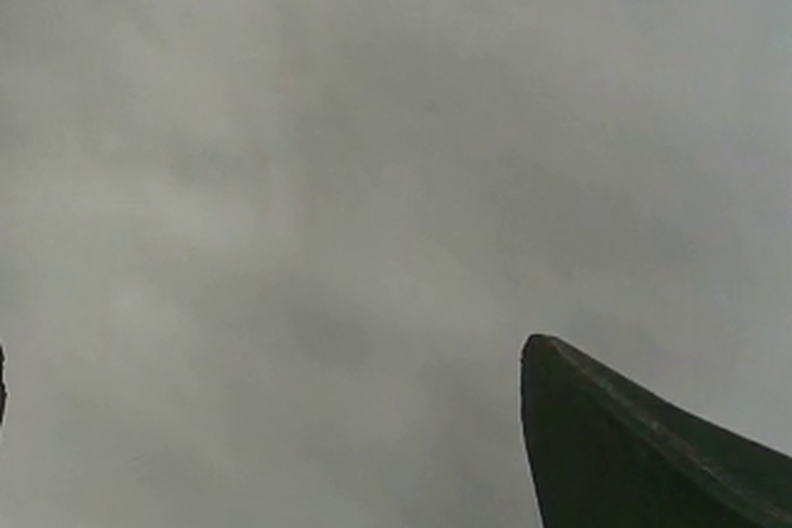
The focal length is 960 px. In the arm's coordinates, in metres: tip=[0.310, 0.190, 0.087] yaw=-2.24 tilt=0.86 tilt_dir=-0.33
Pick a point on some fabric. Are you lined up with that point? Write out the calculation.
Fabric: pixel (284, 27)
Where the gripper would land if lowered vertically: (376, 300)
Error right in the image ≈ -0.022 m
Error up in the image ≈ 0.062 m
Image right, in the arm's axes = (cos(yaw), sin(yaw)) = (cos(-2.24), sin(-2.24)) = (-0.620, -0.784)
Image up, in the arm's axes = (-sin(yaw), cos(yaw)) = (0.784, -0.620)
Move = error right × image right + error up × image up = -0.022 × (-0.620, -0.784) + 0.062 × (0.784, -0.620) = (0.062, -0.021) m
Target = tip + move = (0.310, 0.190) + (0.062, -0.021) = (0.372, 0.169) m
Length of the move = √(0.062² + (-0.021)²) = 0.065 m
Lined up (within 0.02 m)? 0.065 ≥ 0.02, so no
